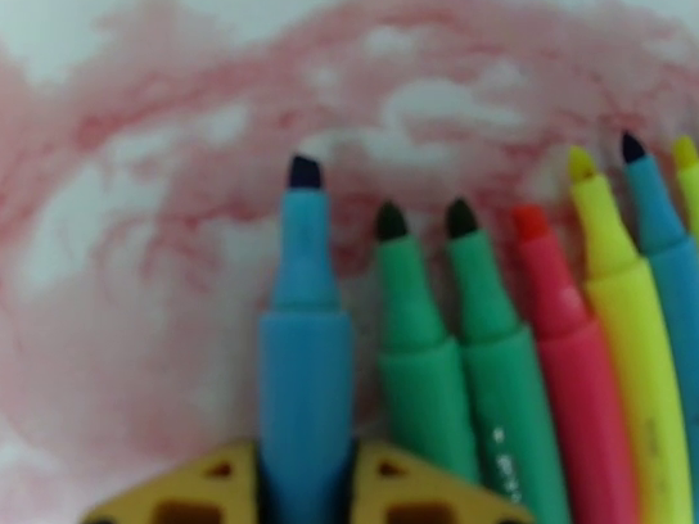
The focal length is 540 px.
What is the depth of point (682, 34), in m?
0.11
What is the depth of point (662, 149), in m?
0.11
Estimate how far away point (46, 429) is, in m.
0.10
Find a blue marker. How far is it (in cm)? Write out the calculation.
Pixel: (306, 351)
Edge pixels: (258, 386), (352, 386)
Span in pixels = 352 - 258 = 94 px
True span: about 1.5 cm
Distance = focal length * true span / span in pixels = 540 * 1.5 / 94 = 8.6 cm
